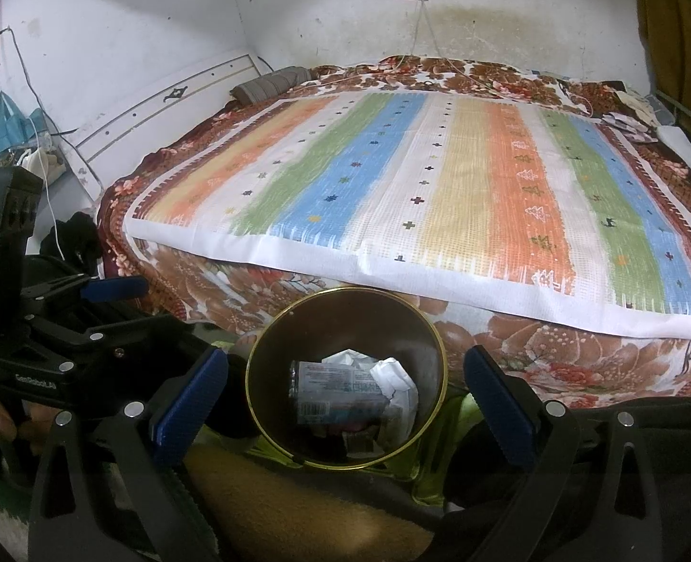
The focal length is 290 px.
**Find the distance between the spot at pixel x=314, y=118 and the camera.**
about 81.0 cm

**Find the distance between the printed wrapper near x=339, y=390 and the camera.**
about 43.7 cm

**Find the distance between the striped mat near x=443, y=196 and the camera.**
about 42.4 cm

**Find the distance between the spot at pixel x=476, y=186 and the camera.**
about 43.4 cm

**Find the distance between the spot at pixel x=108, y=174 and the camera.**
about 79.0 cm

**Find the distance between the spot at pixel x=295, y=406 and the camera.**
about 40.5 cm

